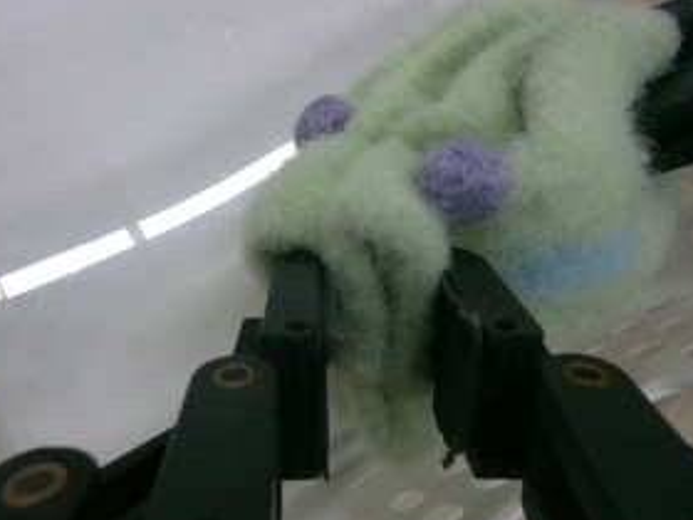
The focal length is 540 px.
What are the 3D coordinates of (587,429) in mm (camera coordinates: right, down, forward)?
(26, 18, 58)

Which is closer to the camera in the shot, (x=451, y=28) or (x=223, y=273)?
(x=451, y=28)

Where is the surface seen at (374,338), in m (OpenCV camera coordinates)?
(0.005, 0.013, 0.091)

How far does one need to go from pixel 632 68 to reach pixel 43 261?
5.38 inches

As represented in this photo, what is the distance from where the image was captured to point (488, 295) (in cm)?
8.0

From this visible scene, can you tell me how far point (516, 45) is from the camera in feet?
0.323

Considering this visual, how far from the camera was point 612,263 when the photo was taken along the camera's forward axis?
0.096 meters

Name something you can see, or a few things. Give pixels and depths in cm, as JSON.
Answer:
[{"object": "plush", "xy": [501, 90], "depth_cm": 9.4}]

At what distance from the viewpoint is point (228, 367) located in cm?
6.9

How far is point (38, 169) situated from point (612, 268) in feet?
0.446

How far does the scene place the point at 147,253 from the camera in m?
0.143

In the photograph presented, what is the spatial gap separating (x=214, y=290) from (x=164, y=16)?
0.277 feet

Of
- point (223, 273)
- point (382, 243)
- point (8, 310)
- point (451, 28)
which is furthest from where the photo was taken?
point (223, 273)

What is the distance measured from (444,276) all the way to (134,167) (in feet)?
0.324

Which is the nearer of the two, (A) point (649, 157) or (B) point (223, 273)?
(A) point (649, 157)

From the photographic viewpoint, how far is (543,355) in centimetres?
7.2

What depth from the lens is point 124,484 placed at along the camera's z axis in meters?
0.063

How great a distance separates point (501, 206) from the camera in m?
0.088
